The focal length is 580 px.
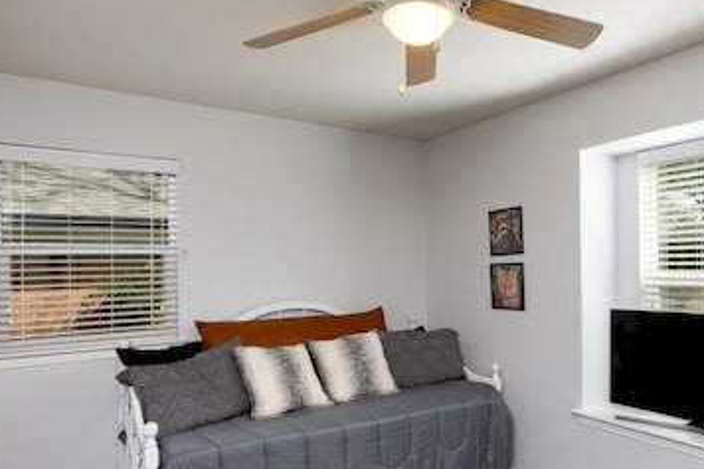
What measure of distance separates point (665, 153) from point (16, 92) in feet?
11.7

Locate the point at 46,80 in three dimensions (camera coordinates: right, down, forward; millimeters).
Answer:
(-1651, -834, 3532)

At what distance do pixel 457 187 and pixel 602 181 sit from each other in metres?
1.24

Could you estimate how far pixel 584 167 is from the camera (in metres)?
3.29

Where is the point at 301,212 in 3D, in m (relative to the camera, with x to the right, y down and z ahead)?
(-0.34, -0.14, 4.26)

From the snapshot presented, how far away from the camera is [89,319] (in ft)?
11.8

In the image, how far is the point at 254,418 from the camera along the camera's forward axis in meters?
3.08

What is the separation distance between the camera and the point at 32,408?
11.1 feet

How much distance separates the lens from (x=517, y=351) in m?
3.72

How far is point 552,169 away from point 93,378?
2.98m

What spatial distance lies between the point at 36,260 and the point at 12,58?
1050 millimetres

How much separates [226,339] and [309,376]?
597 millimetres

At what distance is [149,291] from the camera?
3.75 m

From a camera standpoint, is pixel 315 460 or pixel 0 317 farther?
pixel 0 317

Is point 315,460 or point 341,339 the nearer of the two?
point 315,460

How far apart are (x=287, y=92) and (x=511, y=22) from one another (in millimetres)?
1862

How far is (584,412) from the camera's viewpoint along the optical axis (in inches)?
125

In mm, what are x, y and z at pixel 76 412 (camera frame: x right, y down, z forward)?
(-1546, 1025, 3495)

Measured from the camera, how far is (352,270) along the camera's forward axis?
4.41m

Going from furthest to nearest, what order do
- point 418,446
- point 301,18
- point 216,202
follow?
point 216,202, point 418,446, point 301,18

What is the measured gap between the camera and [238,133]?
13.3 ft

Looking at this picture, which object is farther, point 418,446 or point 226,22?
point 418,446

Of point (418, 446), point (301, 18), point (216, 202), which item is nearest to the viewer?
point (301, 18)
